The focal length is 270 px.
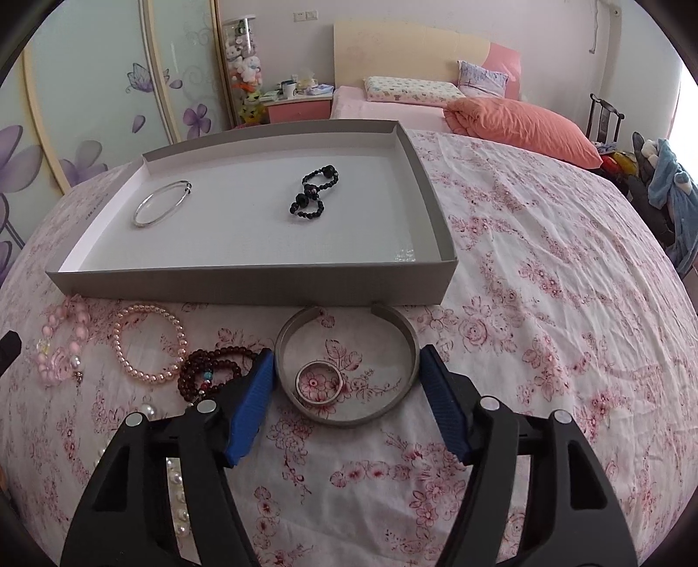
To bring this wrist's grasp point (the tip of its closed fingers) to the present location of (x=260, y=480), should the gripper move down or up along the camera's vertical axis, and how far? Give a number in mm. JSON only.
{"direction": "down", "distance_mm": 48}

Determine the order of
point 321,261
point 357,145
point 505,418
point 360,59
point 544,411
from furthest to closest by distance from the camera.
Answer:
point 360,59 > point 357,145 > point 321,261 > point 544,411 > point 505,418

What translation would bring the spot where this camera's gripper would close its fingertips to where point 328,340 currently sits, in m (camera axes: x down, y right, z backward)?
(-0.008, -0.011, -0.003)

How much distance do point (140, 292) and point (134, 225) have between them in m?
0.121

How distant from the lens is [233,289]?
0.425 ft

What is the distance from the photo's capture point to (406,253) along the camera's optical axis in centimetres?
16.5

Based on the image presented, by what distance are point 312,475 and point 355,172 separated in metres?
0.228

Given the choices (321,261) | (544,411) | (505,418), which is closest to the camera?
(505,418)

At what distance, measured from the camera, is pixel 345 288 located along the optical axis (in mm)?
127

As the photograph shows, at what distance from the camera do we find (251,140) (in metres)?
0.257

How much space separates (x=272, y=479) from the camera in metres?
0.089

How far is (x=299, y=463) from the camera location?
94 millimetres

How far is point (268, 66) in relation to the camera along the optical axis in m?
1.504

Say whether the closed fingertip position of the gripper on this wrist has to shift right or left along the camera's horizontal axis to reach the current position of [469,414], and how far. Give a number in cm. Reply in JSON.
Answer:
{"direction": "right", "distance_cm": 3.6}

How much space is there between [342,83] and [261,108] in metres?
0.627

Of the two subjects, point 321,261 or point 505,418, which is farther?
point 321,261

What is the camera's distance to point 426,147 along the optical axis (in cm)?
27.8

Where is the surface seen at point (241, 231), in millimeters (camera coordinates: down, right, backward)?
(-38, -78, -184)

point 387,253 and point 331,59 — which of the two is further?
point 331,59

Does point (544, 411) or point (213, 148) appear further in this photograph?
point (213, 148)

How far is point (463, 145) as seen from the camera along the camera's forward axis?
28.7 centimetres

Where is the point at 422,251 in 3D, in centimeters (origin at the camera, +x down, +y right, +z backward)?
(-2.0, 4.6, -16.2)

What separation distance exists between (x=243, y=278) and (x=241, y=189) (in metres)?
0.135

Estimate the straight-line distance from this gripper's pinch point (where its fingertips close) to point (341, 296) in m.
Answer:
0.031

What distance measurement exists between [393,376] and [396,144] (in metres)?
0.227

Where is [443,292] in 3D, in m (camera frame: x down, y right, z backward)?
(0.005, 0.049, -0.132)

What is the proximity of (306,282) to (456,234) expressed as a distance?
118 mm
